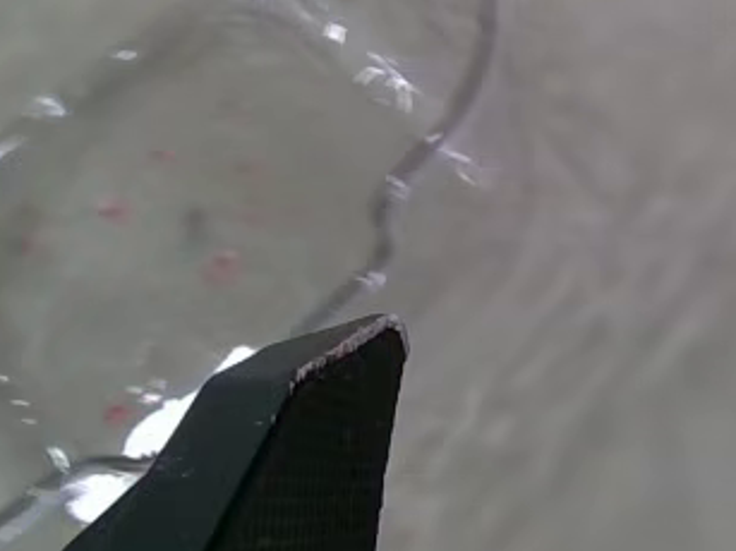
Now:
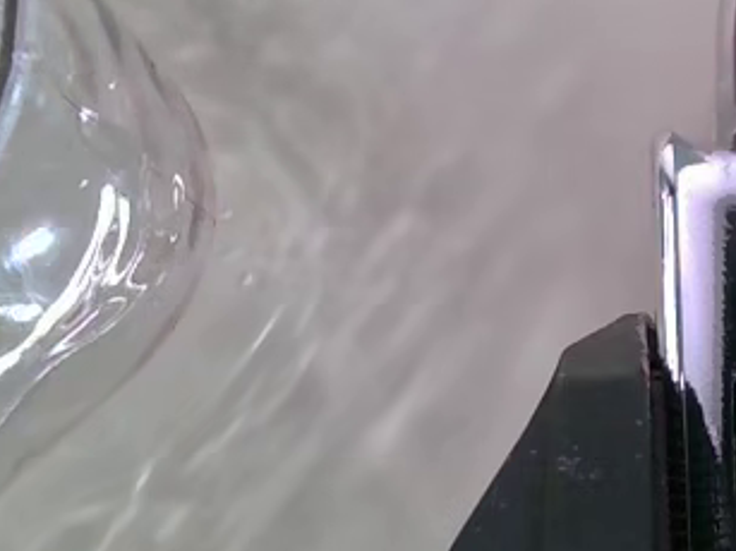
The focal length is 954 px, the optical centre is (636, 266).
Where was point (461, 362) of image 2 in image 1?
[715, 306]
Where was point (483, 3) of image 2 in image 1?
[706, 43]
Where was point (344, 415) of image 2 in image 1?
[627, 348]
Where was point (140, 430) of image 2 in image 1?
[475, 361]
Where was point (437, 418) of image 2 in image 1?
[700, 348]
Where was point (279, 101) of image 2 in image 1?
[560, 120]
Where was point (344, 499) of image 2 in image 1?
[632, 411]
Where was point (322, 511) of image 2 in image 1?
[616, 421]
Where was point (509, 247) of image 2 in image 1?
out of view
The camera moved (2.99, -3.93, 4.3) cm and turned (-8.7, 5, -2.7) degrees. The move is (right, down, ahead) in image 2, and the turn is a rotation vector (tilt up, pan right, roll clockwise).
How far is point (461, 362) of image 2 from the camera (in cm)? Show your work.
Same point in image 1: (715, 306)
Lens distortion: small
Corrected for the turn = (715, 306) rotated by (8.7, -5, 2.7) degrees = (633, 162)
Shift in y = 162 − 362 = -200 px
Pixels from centre = 162 − 266 = -104 px
Depth = (focal length × move down − pixels from centre × move ahead) / shift = (954 × (-3.93) − (-104) × 4.3) / (-200) = (-3749.22 − (-447.2)) / (-200) = -3302.02 / (-200) = 16.5 cm
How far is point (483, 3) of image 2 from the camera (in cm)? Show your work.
Same point in image 1: (706, 43)
Lens distortion: small
Corrected for the turn = (706, 43) rotated by (8.7, -5, 2.7) degrees = (638, -114)
Shift in x = 638 − 483 = 155 px
Pixels from centre = 638 − 636 = 2 px
Depth = (focal length × move right − pixels from centre × move ahead) / shift = (954 × 2.99 − 2 × 4.3) / 155 = (2852.46 − 8.6) / 155 = 2843.86 / 155 = 18.3 cm
